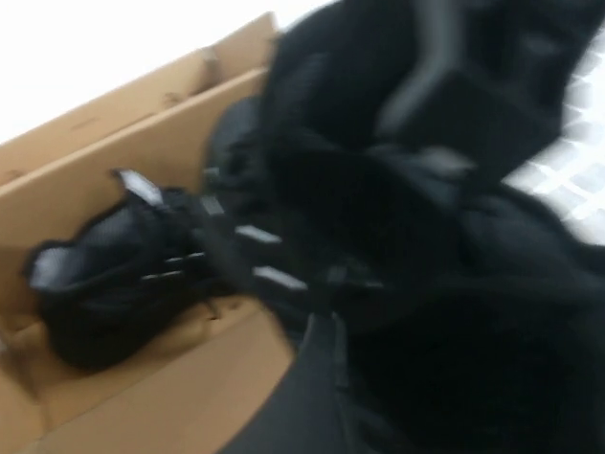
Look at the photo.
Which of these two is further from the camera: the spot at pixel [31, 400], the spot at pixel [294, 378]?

spot at pixel [31, 400]

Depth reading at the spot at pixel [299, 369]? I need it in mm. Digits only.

87

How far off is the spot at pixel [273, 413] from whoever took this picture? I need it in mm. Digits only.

74

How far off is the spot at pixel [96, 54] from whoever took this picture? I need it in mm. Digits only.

626

